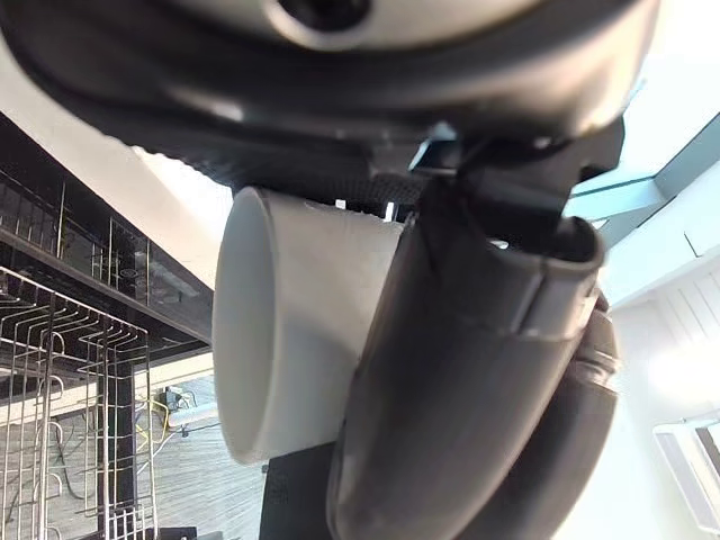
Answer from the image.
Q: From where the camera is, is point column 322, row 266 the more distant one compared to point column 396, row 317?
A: Yes
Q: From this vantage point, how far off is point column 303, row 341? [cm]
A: 8.4
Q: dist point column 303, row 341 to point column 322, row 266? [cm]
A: 2.0
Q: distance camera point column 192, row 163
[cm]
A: 7.2
